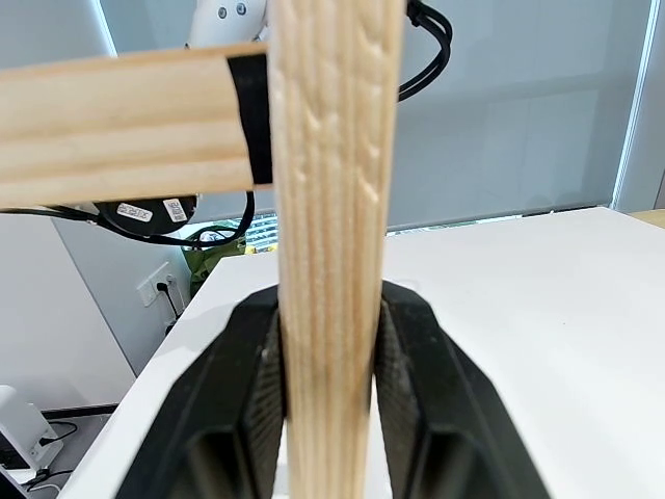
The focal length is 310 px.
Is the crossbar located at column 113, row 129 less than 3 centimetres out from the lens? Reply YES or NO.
NO
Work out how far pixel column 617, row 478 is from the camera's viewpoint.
Maybe 18.5 centimetres.
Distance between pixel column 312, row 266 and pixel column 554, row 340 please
roughly 32.4 centimetres
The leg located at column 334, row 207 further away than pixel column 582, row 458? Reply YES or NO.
NO
